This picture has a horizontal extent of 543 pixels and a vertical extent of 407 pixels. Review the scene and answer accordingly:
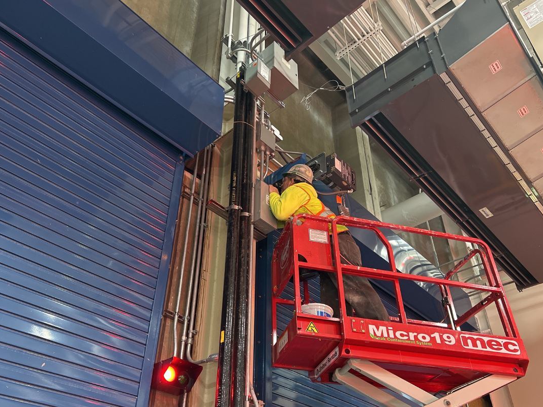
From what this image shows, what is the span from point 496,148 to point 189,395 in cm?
553

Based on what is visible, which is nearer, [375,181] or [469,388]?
[469,388]

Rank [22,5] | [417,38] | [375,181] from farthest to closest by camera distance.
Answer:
1. [375,181]
2. [417,38]
3. [22,5]

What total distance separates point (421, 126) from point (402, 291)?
11.4 feet

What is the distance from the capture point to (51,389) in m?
3.59

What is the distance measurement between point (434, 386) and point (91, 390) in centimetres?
361

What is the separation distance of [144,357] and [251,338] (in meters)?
1.24

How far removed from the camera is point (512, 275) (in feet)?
31.9

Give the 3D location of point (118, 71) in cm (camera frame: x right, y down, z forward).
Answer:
(-165, -143, 484)

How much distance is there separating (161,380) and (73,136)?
2.68 metres

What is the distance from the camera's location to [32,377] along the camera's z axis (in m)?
3.52

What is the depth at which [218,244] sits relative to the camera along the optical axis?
20.2 feet

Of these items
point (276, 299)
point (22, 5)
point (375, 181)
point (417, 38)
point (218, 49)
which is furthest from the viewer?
point (375, 181)

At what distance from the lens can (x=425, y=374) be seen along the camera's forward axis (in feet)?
15.5

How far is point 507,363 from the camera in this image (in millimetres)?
4550

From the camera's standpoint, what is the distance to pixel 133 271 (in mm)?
4628

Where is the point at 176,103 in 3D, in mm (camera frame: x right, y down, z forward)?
(-1096, -1157, 5185)

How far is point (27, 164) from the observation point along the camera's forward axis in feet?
13.8

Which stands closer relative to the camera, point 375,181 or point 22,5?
point 22,5

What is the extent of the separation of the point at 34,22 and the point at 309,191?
11.5ft

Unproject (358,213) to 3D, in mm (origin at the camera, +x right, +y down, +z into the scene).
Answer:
(1516, 177, 7868)

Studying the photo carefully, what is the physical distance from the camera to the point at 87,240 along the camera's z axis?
438cm
